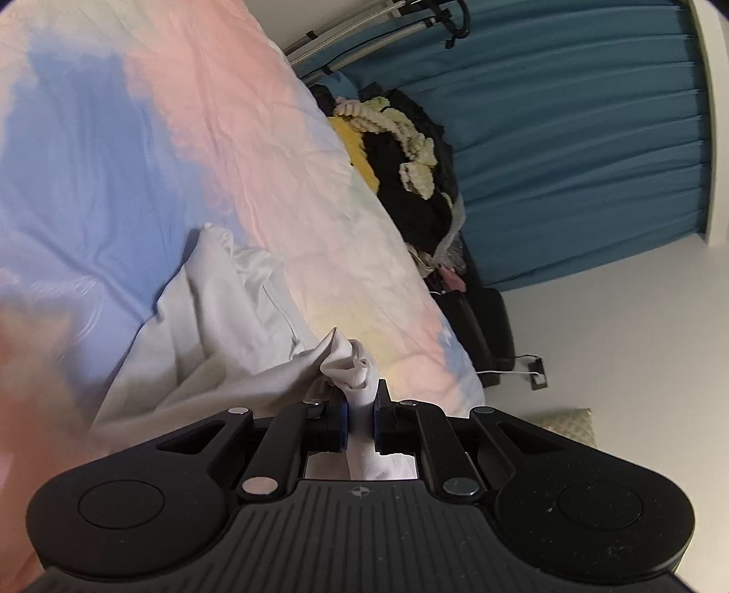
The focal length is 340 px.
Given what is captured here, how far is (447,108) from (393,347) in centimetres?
128.3

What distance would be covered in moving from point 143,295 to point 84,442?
0.110 meters

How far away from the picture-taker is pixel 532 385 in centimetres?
158.8

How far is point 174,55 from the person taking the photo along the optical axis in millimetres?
253

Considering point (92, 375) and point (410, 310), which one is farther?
point (410, 310)

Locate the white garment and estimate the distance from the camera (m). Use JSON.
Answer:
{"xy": [213, 329], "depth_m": 0.224}

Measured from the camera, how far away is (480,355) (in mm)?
1436

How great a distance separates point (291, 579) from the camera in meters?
0.039

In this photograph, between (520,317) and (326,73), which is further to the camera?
(520,317)

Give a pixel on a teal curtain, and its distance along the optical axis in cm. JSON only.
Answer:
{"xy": [569, 136], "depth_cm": 129.2}

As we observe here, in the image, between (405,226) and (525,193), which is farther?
(525,193)

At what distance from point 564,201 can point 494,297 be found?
2.353 feet

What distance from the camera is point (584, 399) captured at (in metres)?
1.368

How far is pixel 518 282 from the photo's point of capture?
2.013 metres

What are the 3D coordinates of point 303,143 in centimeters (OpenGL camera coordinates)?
(-8.6, 24.4, -46.6)

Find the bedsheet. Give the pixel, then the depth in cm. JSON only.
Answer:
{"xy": [136, 151], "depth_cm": 21.7}

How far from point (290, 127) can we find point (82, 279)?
376 mm

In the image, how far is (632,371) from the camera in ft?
4.207

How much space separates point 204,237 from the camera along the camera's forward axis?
9.84 inches

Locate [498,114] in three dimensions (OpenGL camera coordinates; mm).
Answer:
(639, 886, -1313)
